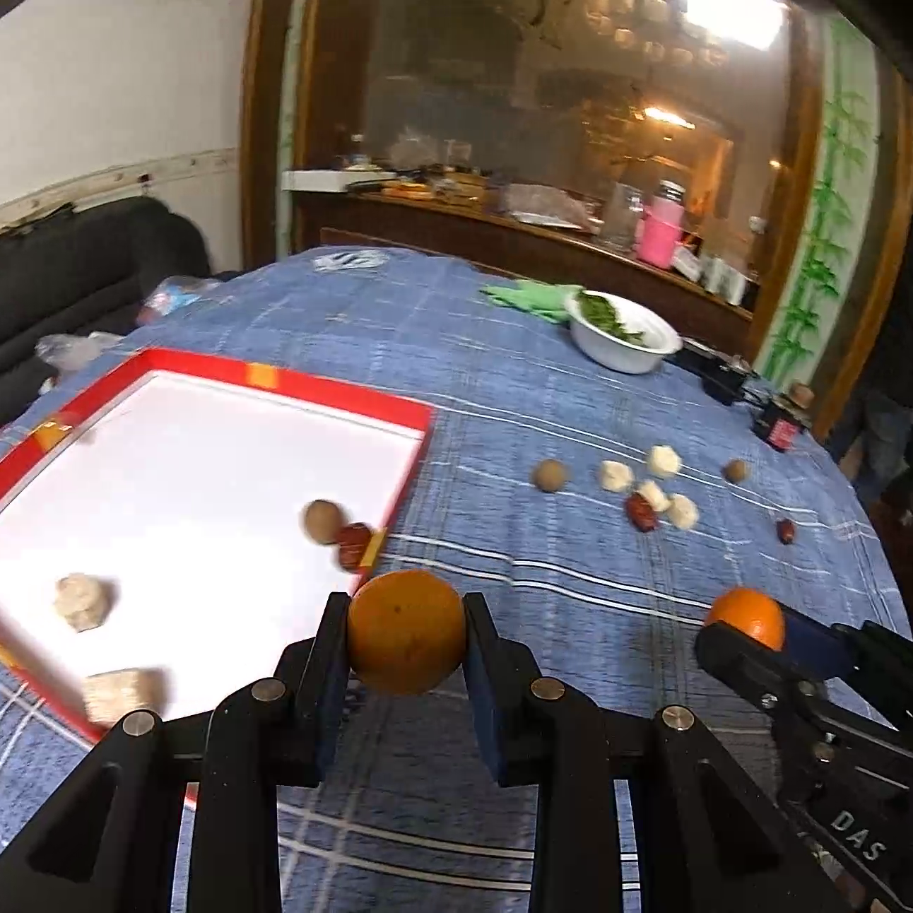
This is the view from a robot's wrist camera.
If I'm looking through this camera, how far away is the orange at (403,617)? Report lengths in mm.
Looks like 104 millimetres.
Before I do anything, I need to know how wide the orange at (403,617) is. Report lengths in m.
Close to 0.030 metres.
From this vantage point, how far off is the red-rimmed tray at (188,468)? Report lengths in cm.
The red-rimmed tray at (188,468) sits about 26.0 centimetres away.
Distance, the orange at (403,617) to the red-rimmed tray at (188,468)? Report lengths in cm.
Straight line: 21.3 centimetres.
